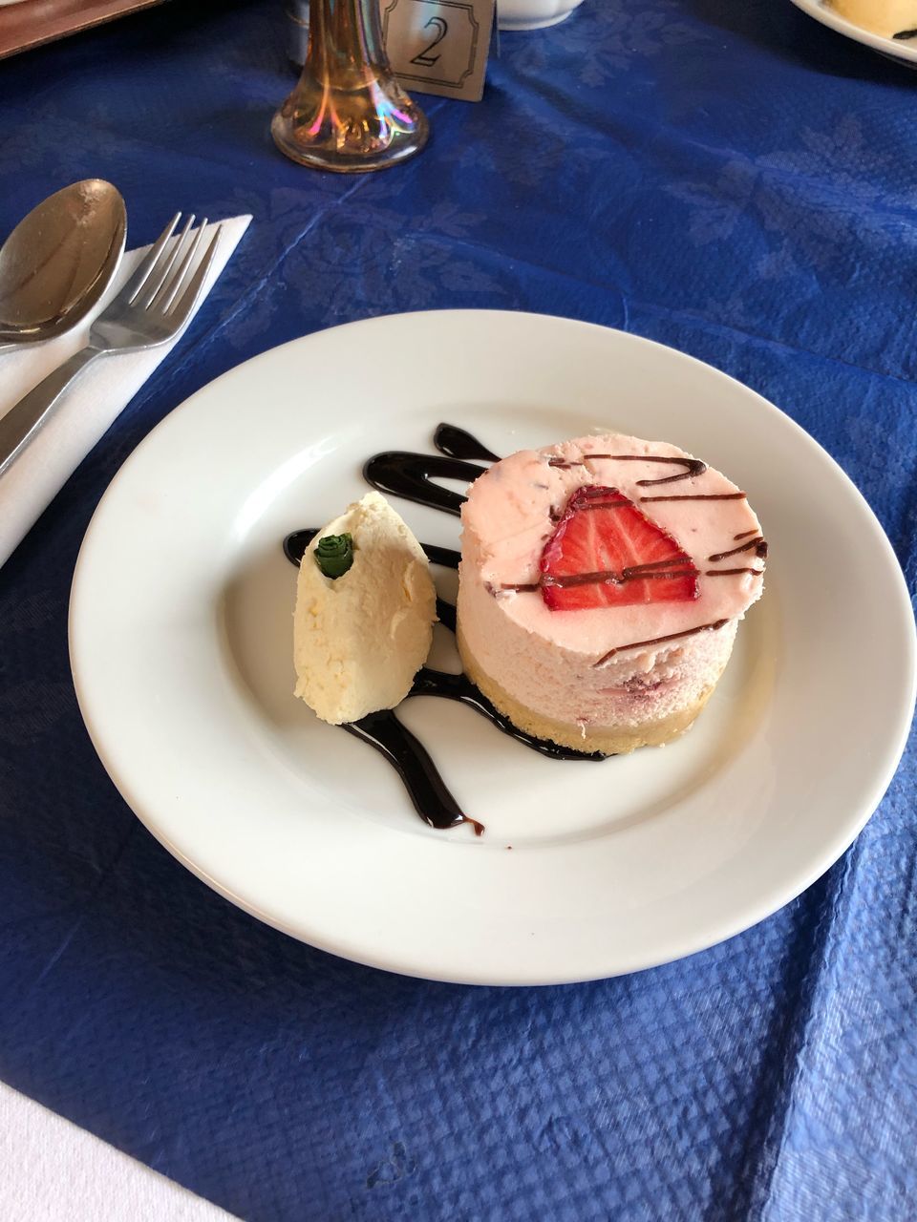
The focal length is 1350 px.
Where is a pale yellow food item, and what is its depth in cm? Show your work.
Location: (362, 618)
Edges: (337, 725), (384, 497)
Size in pixels = sqrt((384 - 337)**2 + (725 - 497)**2) = 233 px
Real size ~ 6.0 cm
Distance from the camera = focal length * real size / size in pixels = 1350 * 6.0 / 233 = 34.8 cm
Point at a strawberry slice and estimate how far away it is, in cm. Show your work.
Location: (611, 557)
Edges: (545, 544), (698, 575)
Size in pixels = sqrt((698 - 545)**2 + (575 - 544)**2) = 156 px
Real size ~ 3.8 cm
Distance from the camera = focal length * real size / size in pixels = 1350 * 3.8 / 156 = 32.9 cm
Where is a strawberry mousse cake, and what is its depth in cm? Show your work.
Location: (604, 588)
Edges: (541, 737), (665, 444)
Size in pixels = sqrt((665 - 541)**2 + (737 - 444)**2) = 318 px
Real size ~ 7.9 cm
Distance from the camera = focal length * real size / size in pixels = 1350 * 7.9 / 318 = 33.5 cm
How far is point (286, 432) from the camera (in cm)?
39.4
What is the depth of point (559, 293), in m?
0.467
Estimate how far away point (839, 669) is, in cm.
33.9
